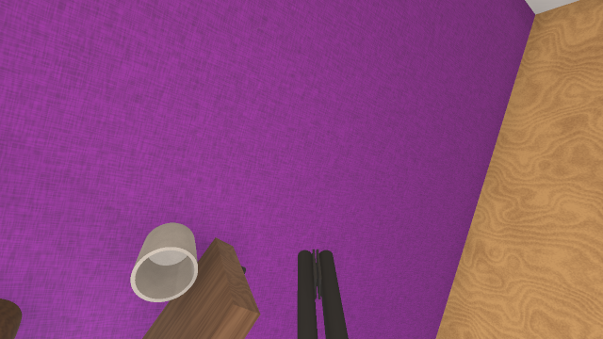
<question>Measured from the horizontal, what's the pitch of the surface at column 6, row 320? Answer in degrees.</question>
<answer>80</answer>
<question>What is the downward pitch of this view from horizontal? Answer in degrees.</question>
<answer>62</answer>
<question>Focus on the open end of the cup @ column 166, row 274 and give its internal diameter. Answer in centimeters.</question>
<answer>4.3</answer>
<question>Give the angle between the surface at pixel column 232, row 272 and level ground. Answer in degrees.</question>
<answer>90</answer>
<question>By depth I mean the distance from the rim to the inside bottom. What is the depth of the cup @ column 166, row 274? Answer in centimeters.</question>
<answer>5.3</answer>
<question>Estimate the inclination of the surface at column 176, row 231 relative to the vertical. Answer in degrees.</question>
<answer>1</answer>
